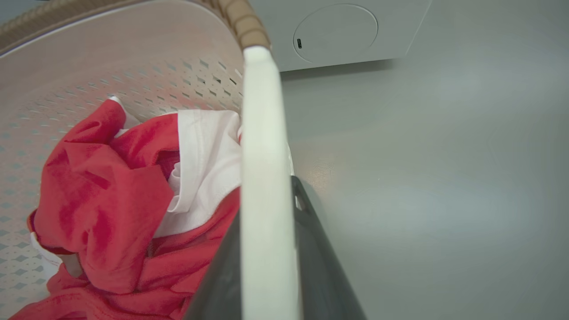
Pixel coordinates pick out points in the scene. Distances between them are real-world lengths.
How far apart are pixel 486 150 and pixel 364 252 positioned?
0.549 ft

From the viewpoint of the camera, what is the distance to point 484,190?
0.217 m

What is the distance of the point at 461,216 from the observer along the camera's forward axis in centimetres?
21.7

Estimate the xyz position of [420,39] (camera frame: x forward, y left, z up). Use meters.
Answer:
(0.264, -0.167, 0.171)

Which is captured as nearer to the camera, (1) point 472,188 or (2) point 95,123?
(2) point 95,123

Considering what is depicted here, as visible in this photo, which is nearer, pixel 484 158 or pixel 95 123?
pixel 95 123

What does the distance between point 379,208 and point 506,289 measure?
13.3 cm

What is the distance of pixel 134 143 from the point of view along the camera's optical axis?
16.2 centimetres

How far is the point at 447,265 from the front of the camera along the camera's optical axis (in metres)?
0.210

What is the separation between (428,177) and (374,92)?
11.7 cm

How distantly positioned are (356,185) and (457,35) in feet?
0.724

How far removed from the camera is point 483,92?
0.236 metres

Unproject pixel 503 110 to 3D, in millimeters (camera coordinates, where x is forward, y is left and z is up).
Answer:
(228, -237, 73)

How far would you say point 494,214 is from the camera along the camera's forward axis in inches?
8.26

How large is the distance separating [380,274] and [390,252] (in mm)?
25

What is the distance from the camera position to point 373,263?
228 millimetres

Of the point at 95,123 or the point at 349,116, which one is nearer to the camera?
the point at 95,123

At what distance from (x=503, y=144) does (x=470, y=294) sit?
157 mm

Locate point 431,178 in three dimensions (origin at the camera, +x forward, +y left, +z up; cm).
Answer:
(23.2, -15.7, -0.2)

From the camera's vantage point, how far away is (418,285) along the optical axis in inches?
8.40

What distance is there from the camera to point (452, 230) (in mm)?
216
